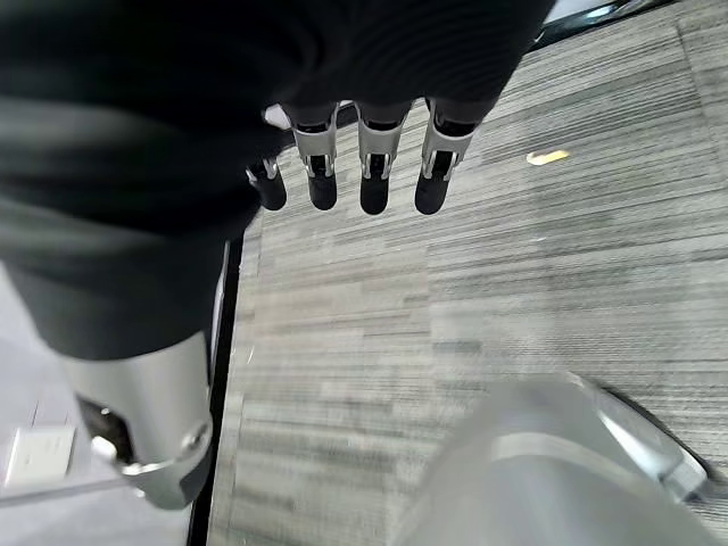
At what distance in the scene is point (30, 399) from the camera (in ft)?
1.928

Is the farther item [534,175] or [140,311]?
[534,175]

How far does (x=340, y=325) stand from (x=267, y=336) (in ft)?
0.694

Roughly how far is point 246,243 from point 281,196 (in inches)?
34.57

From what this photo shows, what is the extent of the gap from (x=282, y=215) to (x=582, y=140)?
685 mm

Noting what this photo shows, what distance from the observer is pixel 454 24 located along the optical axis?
64 millimetres

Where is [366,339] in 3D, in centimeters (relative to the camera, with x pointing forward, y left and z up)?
(74.9, -4.1, -10.6)

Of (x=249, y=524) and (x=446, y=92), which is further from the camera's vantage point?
(x=249, y=524)

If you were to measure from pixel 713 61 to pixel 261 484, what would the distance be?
1127 millimetres

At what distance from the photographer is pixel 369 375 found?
2.380 ft

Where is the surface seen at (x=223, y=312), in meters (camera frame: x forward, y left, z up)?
(0.942, 0.326, -0.061)

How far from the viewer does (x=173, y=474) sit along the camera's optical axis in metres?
0.077

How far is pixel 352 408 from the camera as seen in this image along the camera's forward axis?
72.4cm

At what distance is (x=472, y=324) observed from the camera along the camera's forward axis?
0.649 m

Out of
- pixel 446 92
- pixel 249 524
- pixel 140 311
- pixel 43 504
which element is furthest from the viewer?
pixel 249 524

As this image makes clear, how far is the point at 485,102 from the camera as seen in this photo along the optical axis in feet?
0.305

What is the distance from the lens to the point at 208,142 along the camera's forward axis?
0.176 ft

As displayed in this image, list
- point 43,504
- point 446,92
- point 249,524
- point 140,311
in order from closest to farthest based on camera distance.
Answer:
point 140,311 → point 446,92 → point 43,504 → point 249,524

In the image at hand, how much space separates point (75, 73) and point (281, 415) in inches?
32.80

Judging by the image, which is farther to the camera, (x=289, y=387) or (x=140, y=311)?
(x=289, y=387)

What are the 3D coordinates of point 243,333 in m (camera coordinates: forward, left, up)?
(0.933, 0.270, -0.117)

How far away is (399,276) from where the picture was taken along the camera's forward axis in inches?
29.48

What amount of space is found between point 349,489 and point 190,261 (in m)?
0.732
